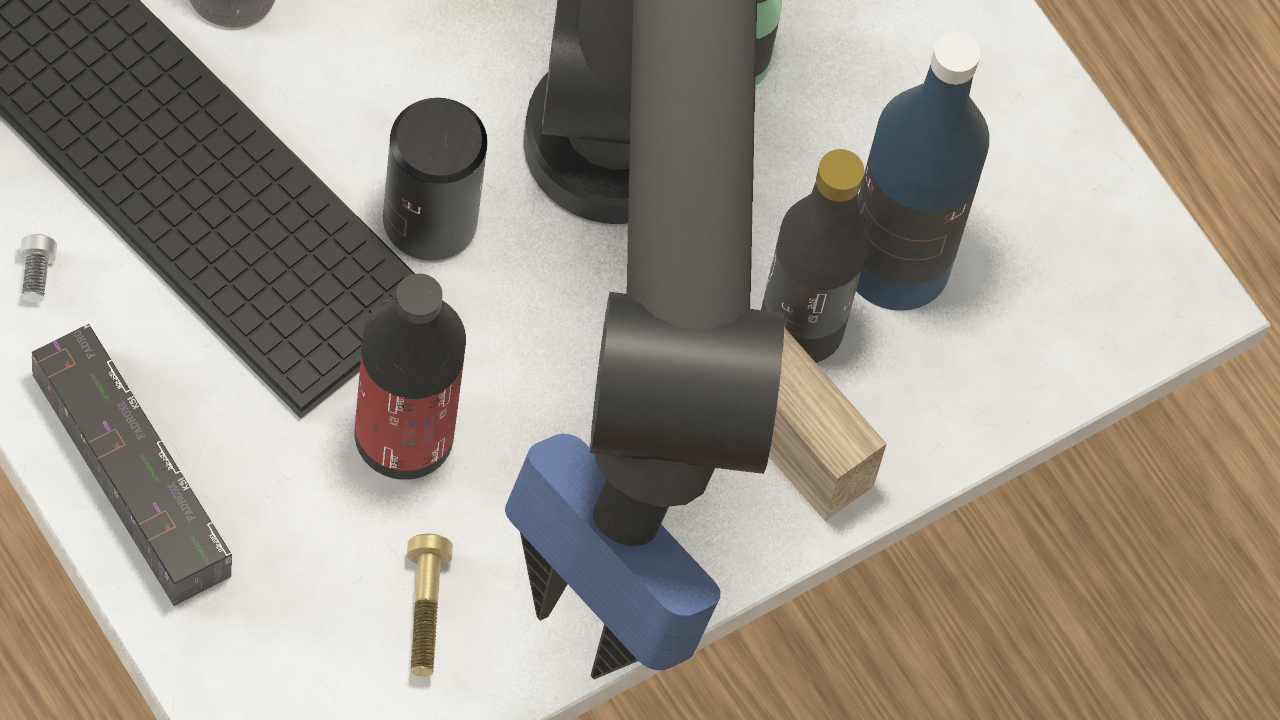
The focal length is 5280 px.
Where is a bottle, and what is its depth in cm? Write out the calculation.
Pixel: (409, 381)
Endpoints: (360, 370), (460, 382)
Apparent span = √((460 - 360)² + (382 - 370)²) = 101 px
Real span ≈ 6.6 cm
Distance = focal length · real span / apparent span = 5280 · 6.6 / 101 = 345.0 cm
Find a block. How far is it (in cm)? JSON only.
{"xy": [821, 436], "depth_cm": 354.7}
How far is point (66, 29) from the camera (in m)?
3.693
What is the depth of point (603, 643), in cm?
327.2
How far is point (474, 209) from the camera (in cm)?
361.8
